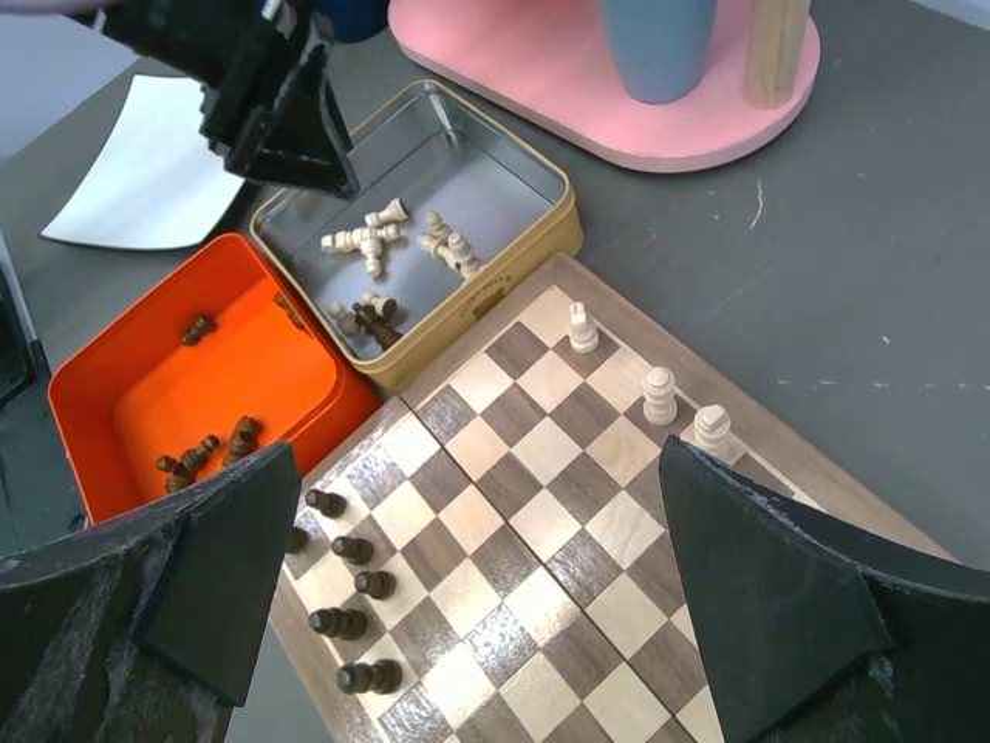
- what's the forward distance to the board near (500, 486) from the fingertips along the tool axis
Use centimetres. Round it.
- 9 cm.
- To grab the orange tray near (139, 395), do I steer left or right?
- Left.
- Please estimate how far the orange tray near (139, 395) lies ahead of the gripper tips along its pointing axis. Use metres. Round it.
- 0.22 m.
